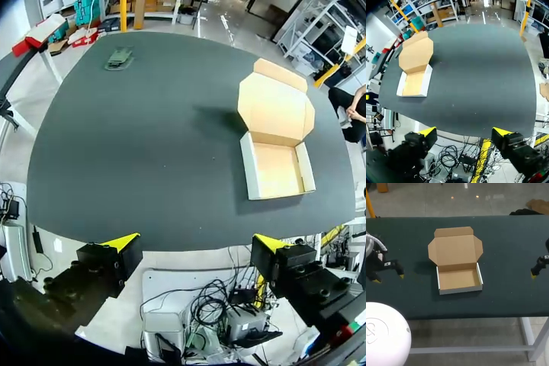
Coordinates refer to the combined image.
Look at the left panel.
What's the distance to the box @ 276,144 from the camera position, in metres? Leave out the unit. 0.361
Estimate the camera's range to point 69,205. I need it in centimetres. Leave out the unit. 26.5
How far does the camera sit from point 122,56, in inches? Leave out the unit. 13.2
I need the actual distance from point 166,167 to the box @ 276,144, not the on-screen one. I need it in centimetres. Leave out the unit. 28.6
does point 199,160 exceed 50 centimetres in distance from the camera nope
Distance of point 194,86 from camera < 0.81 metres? yep
